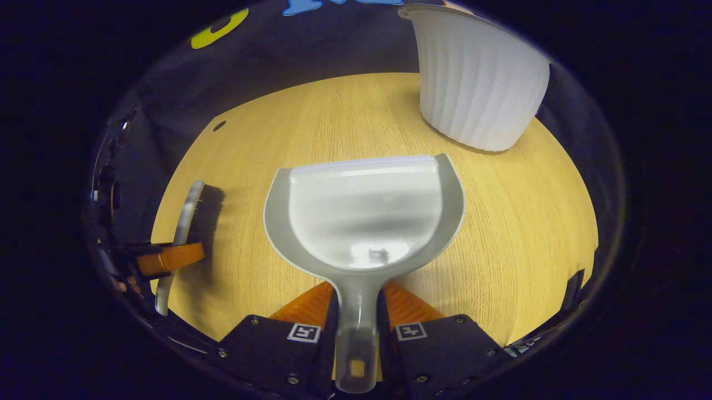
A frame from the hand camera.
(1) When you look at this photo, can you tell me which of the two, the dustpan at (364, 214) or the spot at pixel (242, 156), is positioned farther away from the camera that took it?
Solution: spot at pixel (242, 156)
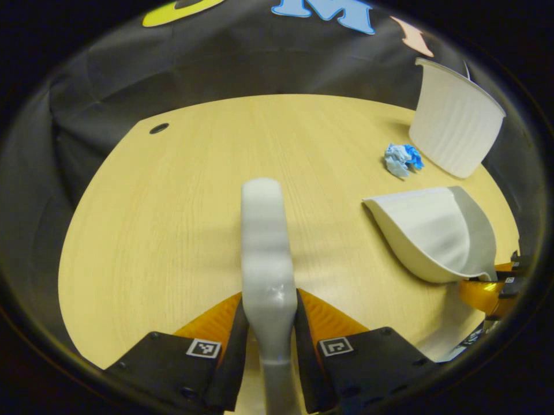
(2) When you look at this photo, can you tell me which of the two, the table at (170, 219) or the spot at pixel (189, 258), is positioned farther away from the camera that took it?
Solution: table at (170, 219)
